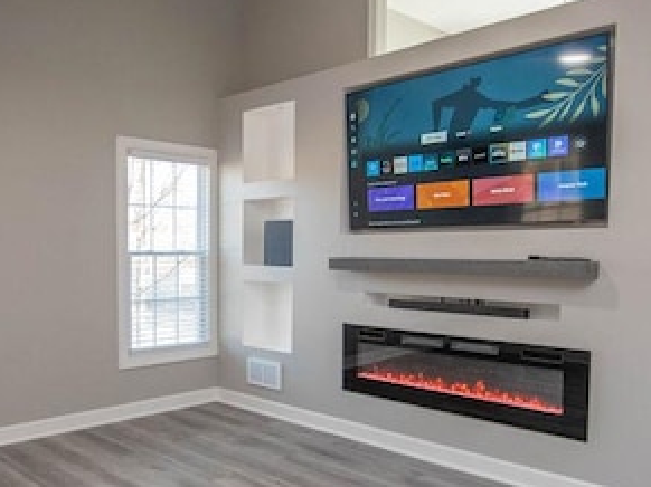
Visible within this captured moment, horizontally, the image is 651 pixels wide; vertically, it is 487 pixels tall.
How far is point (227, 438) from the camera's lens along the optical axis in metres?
4.40

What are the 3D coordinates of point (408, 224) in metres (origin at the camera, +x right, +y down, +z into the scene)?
(0.49, -0.11, 4.25)

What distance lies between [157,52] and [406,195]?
2.32 meters

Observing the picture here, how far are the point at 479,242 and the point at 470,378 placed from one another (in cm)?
82

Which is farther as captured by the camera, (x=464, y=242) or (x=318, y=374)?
(x=318, y=374)

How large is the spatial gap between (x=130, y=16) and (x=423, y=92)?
7.65 feet

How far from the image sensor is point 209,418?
4877 millimetres

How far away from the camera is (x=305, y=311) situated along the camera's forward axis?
483 centimetres

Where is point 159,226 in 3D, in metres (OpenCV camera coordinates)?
(-1.36, -0.13, 5.10)

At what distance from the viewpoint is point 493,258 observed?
12.8 ft

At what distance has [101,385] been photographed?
4638 millimetres

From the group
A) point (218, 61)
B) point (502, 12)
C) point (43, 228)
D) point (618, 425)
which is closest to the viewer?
point (618, 425)

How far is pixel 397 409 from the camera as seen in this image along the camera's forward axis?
169 inches

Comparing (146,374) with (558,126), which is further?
(146,374)

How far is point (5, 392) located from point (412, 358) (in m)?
2.73

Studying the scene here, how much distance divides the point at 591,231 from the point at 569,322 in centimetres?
49

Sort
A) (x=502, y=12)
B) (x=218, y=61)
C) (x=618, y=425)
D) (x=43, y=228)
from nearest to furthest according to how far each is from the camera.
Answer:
(x=618, y=425), (x=43, y=228), (x=218, y=61), (x=502, y=12)

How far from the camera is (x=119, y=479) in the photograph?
354 cm

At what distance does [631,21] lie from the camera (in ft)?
11.3

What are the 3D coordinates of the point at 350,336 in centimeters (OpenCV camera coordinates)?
(14, 65, 456)

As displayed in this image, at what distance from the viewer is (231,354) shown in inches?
211

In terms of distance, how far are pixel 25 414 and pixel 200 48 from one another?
3.20 metres

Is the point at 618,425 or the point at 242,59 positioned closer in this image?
the point at 618,425
